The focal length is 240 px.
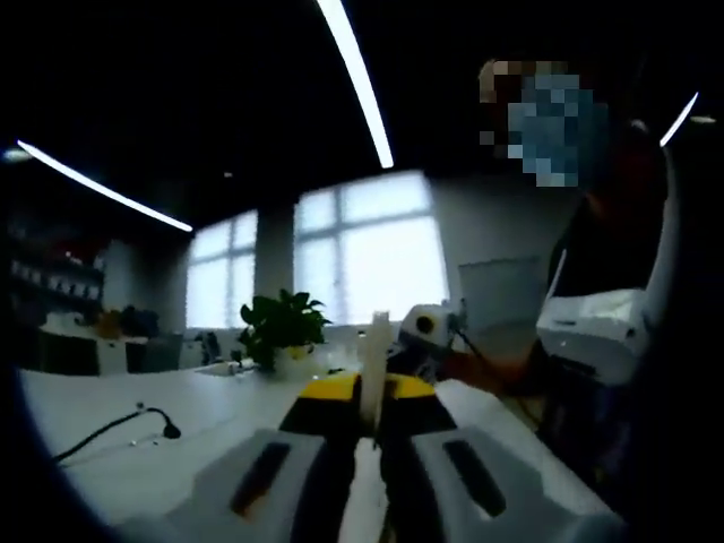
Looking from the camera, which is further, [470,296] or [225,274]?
[225,274]

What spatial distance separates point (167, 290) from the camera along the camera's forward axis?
3251 millimetres

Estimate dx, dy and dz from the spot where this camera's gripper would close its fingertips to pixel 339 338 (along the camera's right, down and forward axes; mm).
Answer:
(-315, 713, 2386)

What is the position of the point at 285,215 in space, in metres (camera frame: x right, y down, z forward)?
(-1.131, -0.731, 3.024)

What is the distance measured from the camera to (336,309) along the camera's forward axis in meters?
2.605

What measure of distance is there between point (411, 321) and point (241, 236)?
344.9cm

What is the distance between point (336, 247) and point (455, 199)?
5.026 feet

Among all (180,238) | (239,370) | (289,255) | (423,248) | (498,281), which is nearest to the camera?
(239,370)

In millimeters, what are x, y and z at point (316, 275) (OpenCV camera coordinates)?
(-619, 73, 2738)

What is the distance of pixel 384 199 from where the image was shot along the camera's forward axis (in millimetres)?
2793

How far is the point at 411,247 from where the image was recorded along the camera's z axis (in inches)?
102.35

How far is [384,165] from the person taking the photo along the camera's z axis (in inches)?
97.71

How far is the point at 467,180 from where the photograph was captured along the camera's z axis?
2626 millimetres

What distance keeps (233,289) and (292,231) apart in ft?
3.940

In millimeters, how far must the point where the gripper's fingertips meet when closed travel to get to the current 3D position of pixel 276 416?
460

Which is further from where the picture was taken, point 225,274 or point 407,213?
point 225,274

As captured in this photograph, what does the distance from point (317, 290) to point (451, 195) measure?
6.431 ft

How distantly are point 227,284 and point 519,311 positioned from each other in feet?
12.155

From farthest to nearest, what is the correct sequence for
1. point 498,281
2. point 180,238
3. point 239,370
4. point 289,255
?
point 180,238
point 289,255
point 498,281
point 239,370

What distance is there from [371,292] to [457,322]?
7.427 ft

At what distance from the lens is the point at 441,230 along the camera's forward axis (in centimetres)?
256.5

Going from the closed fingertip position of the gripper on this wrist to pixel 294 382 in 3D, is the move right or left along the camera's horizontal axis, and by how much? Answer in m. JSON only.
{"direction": "left", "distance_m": 0.267}

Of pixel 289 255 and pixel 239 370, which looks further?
pixel 289 255

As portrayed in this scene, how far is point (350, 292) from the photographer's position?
261.4 centimetres

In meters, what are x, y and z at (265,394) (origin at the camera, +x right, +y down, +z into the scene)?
(-0.314, 0.379, 0.596)

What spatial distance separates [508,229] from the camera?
2.377m

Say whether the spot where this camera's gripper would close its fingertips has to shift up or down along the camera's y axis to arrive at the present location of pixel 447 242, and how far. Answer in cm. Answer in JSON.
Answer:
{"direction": "up", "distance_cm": 34.6}
